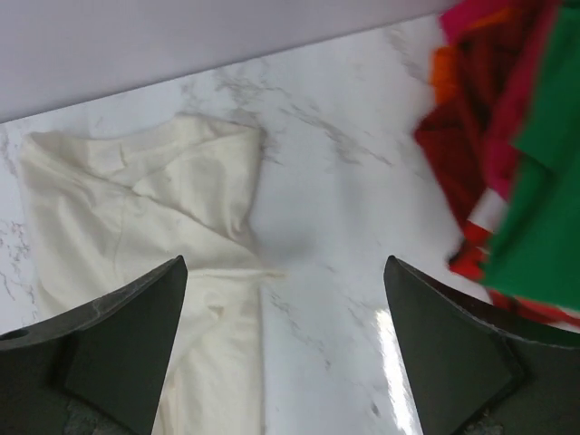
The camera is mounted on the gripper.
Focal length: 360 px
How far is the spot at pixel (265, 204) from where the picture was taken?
Approximately 0.337 m
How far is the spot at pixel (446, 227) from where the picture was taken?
Approximately 0.313 m
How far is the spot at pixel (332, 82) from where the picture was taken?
Approximately 0.337 m
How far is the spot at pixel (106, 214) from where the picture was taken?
Approximately 0.359 m
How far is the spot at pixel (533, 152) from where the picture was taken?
Approximately 0.172 m
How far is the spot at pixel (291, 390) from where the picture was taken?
Approximately 0.321 m
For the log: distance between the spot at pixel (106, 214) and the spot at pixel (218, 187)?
Approximately 0.122 m
